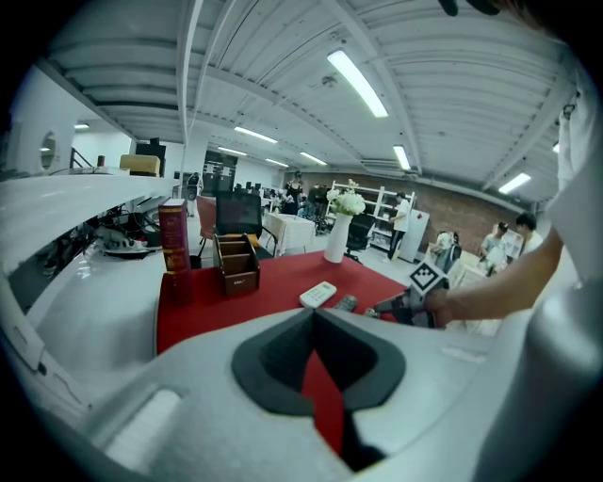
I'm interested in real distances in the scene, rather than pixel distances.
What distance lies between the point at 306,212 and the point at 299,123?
2.632 m

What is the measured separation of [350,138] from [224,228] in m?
3.747

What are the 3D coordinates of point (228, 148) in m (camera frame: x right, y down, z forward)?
(-2.945, -3.331, 4.282)

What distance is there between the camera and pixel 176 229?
0.684 ft

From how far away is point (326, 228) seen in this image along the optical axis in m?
4.665

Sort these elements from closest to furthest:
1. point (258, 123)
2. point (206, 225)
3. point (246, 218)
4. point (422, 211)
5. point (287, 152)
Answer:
point (246, 218)
point (206, 225)
point (258, 123)
point (422, 211)
point (287, 152)

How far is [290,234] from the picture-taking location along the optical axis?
218.0 cm

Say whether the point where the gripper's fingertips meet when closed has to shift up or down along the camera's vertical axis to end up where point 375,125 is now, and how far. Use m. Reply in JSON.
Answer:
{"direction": "up", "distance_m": 2.415}

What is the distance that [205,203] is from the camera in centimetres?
151.2

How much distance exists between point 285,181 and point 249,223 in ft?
15.366

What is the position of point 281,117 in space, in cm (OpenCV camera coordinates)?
(-65.7, -290.8, 274.2)

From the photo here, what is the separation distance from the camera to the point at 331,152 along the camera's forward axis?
173.76 inches

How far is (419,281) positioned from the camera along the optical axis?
269 millimetres

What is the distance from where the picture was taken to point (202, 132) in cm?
335.5

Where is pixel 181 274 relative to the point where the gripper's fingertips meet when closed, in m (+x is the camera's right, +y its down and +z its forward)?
(-0.275, 0.022, 0.124)

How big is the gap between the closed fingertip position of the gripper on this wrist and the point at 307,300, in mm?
268

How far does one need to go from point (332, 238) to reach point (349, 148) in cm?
413.2

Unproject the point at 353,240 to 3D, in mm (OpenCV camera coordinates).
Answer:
(896, 35, 2754)

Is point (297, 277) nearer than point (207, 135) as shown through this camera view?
Yes

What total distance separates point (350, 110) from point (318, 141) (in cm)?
186.5

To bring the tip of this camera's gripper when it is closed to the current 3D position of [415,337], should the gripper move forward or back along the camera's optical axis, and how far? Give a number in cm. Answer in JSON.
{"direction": "back", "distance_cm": 6.2}

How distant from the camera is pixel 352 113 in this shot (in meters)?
2.164

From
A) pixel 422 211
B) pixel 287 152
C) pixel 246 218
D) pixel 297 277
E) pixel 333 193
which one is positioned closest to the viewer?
pixel 297 277

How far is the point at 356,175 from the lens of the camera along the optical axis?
490.6 centimetres

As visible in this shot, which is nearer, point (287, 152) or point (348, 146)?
point (348, 146)

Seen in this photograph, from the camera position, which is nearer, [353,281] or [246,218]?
[353,281]

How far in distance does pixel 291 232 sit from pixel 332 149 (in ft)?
11.885
